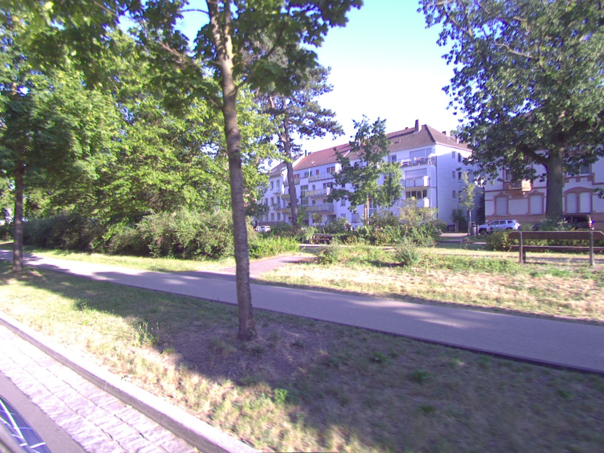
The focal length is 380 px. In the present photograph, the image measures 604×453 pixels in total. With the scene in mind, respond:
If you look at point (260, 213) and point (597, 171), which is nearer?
point (597, 171)

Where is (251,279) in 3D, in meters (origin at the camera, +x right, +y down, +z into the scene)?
(-1.32, 1.36, 10.03)

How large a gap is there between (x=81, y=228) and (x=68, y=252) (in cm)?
167

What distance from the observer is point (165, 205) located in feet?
64.0

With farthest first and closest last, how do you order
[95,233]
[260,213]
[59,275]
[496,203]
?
[260,213]
[496,203]
[95,233]
[59,275]

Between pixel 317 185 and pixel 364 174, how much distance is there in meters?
23.9

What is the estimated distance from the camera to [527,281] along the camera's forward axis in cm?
708

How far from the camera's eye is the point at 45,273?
12688 mm

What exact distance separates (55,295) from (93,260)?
10.3 metres

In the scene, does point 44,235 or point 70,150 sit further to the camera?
point 44,235

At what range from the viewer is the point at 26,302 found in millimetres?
7795

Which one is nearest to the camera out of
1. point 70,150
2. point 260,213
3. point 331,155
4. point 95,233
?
point 70,150

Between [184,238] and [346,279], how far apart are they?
25.8 ft

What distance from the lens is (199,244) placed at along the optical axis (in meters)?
15.0

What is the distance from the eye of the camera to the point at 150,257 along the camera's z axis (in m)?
17.3

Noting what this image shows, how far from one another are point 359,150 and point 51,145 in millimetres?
38545

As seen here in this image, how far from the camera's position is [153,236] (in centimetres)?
1563

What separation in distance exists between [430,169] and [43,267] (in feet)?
149

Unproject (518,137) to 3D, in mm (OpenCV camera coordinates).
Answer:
(13793, -5491, 23812)

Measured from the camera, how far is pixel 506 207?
43.3 metres

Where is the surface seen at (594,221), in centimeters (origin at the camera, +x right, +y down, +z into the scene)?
(2931, -50, 3742)

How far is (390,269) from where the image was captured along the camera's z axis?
32.3 feet

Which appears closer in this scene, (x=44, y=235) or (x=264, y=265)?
(x=264, y=265)
